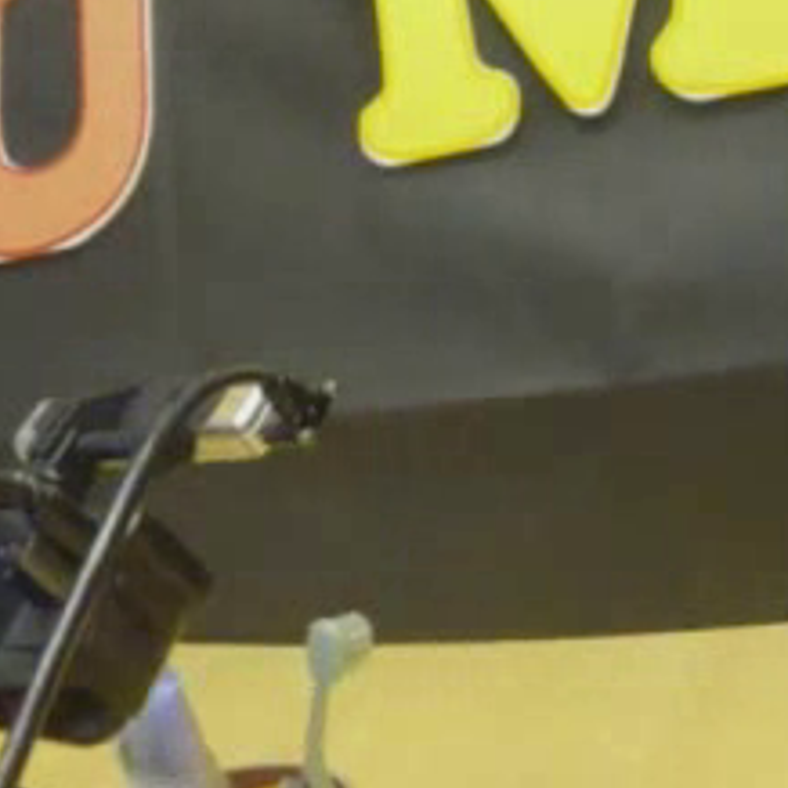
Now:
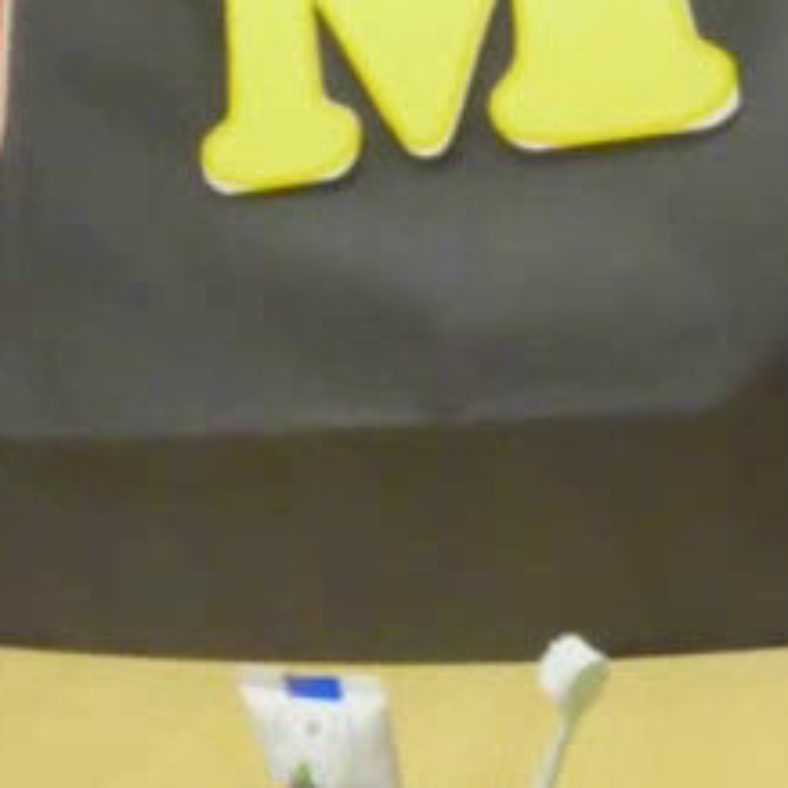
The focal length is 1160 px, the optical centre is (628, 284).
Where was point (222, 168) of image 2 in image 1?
[380, 141]
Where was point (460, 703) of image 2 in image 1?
[653, 671]
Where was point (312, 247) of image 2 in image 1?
[479, 213]
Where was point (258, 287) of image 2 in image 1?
[425, 257]
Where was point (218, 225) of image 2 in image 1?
[380, 199]
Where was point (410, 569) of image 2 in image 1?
[600, 532]
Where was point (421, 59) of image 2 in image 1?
[576, 17]
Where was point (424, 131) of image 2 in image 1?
[586, 89]
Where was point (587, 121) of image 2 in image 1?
[752, 67]
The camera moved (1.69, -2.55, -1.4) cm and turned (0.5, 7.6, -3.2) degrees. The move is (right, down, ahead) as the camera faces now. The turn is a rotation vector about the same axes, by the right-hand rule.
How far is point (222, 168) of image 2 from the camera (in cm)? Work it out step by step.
In image 1: (380, 141)
Lens distortion: too large to triangulate
Depth by eye ≈ 73.6 cm
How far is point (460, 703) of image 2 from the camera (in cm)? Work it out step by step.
In image 1: (653, 671)
Lens distortion: too large to triangulate
Depth by eye ≈ 64.9 cm
